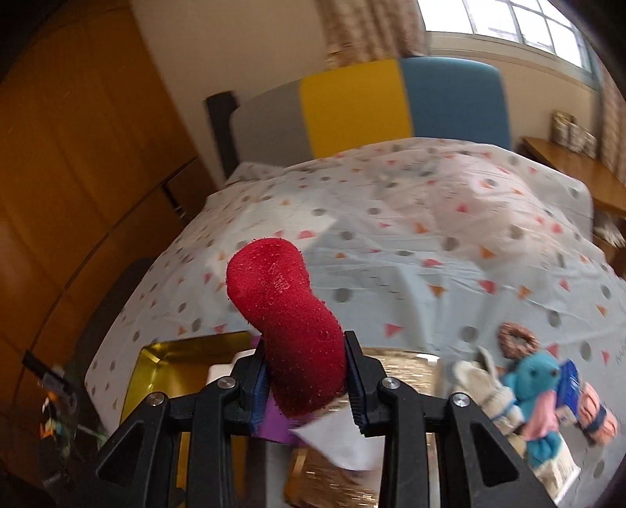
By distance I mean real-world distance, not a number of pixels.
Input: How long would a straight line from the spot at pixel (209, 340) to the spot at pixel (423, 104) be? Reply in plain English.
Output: That's roughly 35.0 in.
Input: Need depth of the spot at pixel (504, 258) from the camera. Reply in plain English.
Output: 12.0 in from the camera.
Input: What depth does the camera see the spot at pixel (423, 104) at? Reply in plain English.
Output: It's roughly 22.8 in from the lens.
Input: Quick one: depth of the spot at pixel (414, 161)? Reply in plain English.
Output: Looks like 23.4 in.
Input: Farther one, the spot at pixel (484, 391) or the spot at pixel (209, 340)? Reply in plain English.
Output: The spot at pixel (209, 340), it's more distant.
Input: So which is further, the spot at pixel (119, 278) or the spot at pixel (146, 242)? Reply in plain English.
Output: My answer is the spot at pixel (146, 242).
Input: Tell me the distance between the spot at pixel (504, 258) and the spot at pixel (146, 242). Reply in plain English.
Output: Around 56.3 in.
